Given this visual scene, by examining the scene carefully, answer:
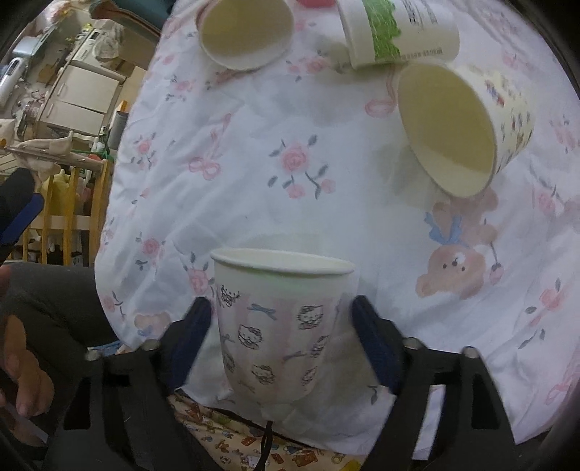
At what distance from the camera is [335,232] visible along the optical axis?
0.134m

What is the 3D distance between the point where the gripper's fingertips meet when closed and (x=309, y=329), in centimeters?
4.8

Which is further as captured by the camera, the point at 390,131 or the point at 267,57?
the point at 267,57

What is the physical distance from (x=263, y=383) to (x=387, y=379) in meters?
0.055

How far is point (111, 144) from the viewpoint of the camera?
1066 mm

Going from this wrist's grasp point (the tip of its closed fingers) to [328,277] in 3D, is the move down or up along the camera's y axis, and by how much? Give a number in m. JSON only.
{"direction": "up", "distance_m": 0.023}

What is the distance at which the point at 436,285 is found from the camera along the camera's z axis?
3.96 inches

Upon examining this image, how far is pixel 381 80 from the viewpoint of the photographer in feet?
0.398

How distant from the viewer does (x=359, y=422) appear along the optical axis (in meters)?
0.104

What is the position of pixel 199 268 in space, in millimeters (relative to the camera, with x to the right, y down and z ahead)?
(-66, 22, 171)

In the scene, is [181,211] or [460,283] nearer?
[460,283]

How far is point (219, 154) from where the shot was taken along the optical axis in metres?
0.174

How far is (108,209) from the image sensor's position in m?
0.228

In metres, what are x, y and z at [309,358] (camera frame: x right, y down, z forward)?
(0.012, 0.051, 0.088)

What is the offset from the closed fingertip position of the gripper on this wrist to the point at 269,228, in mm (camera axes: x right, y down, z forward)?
(-9, -45, 23)

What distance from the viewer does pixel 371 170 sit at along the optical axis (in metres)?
0.127

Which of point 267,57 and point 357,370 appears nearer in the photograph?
point 357,370

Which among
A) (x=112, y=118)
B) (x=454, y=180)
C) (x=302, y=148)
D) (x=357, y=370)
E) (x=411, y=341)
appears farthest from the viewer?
(x=112, y=118)

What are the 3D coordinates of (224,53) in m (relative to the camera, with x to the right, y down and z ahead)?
(-0.051, -0.169, 0.143)

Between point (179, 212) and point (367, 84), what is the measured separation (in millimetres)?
190

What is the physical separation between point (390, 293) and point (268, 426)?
0.522 feet

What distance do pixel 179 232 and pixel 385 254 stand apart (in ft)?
0.537

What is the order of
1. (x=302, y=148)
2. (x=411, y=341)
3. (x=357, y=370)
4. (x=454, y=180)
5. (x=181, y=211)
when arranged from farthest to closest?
(x=181, y=211) > (x=302, y=148) > (x=357, y=370) > (x=454, y=180) > (x=411, y=341)

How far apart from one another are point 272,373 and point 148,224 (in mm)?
188

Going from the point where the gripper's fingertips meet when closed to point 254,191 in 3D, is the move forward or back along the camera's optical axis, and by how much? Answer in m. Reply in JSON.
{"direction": "forward", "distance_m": 0.030}

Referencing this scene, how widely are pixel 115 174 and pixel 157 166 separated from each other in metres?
0.094

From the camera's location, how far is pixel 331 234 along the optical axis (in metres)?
0.136
